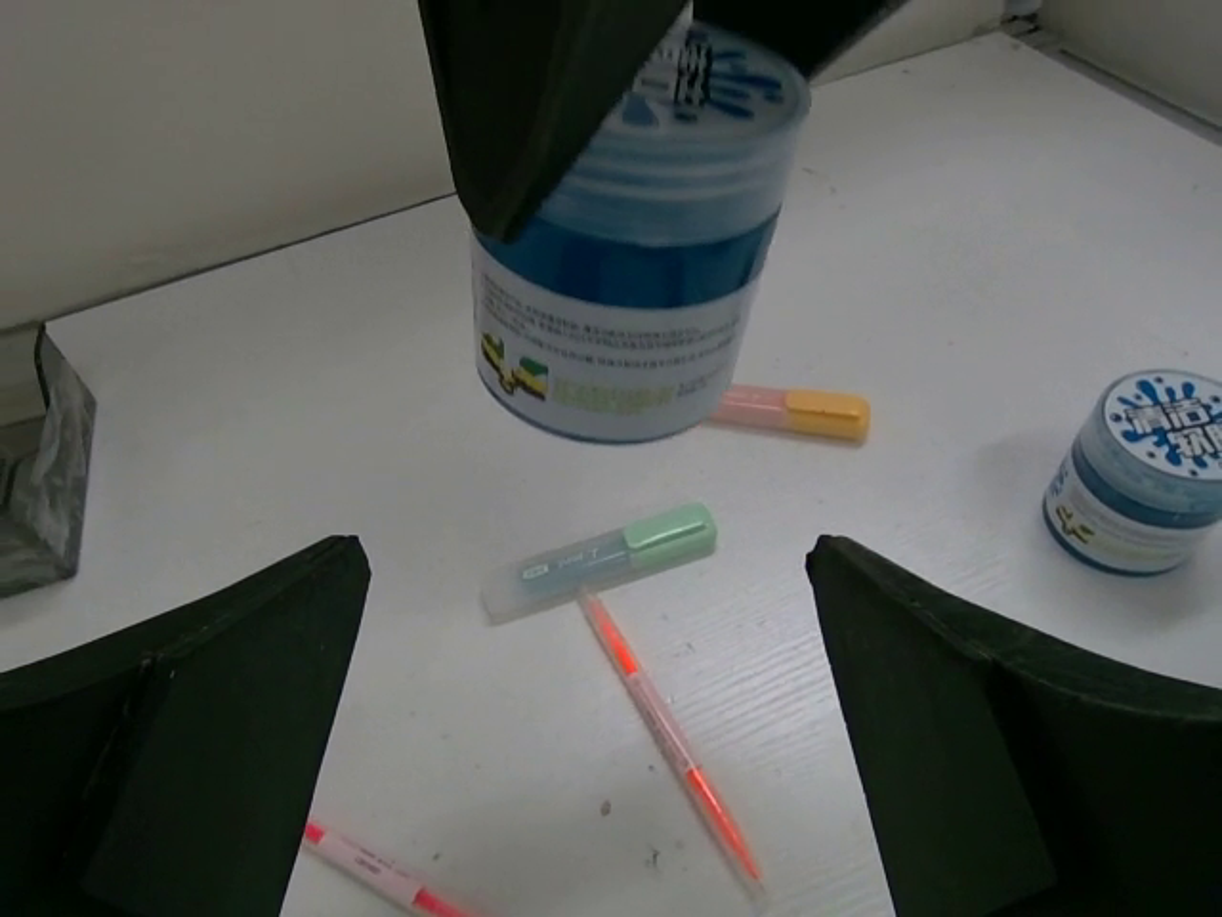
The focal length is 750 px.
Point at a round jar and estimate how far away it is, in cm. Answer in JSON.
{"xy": [1135, 491], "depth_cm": 30.3}
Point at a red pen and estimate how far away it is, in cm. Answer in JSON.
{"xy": [346, 854], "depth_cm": 30.1}
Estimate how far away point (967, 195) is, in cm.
53.0
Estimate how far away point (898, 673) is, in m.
0.107
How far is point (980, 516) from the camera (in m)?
0.367
